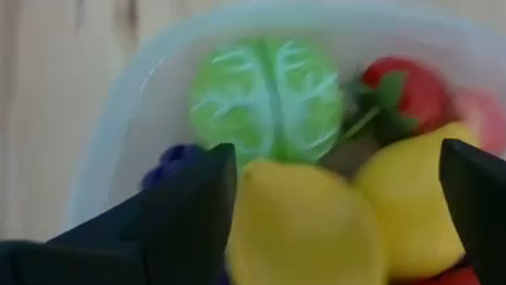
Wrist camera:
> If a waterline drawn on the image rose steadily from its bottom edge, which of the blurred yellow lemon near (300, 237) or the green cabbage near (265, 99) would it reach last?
The green cabbage.
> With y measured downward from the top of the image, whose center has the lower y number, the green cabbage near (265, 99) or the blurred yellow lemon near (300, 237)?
The green cabbage.
